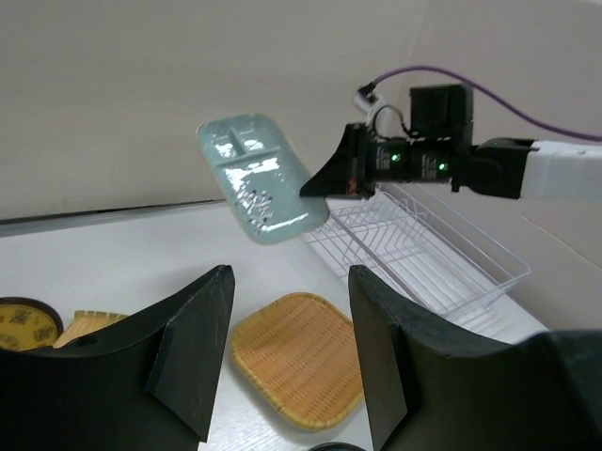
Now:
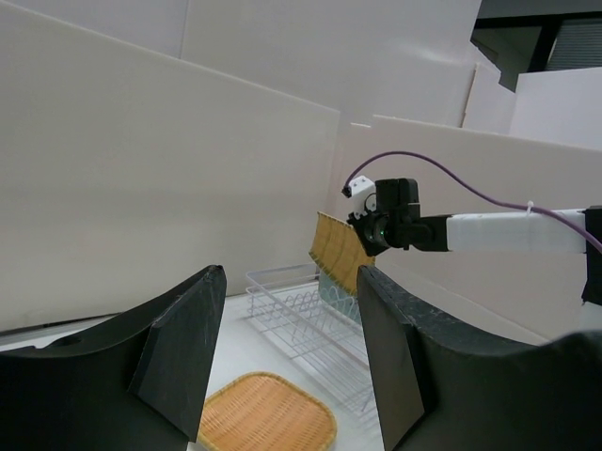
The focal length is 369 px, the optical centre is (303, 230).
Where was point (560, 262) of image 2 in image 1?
out of view
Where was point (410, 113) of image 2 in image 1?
out of view
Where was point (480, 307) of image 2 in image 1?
[566, 249]
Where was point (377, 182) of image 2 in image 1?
moved
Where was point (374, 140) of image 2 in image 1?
[478, 18]
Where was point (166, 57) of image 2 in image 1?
out of view
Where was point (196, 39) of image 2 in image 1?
out of view
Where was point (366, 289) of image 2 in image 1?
on the gripper
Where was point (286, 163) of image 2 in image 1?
[358, 42]
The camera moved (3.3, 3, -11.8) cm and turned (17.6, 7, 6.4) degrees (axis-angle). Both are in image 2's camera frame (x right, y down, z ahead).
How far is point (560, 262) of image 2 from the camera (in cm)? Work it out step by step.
Same point in image 1: out of view, so can't triangulate
Estimated depth ≈ 76.2 cm
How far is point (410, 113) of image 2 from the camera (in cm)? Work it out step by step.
Same point in image 1: out of view, so can't triangulate
Estimated depth ≈ 142.6 cm
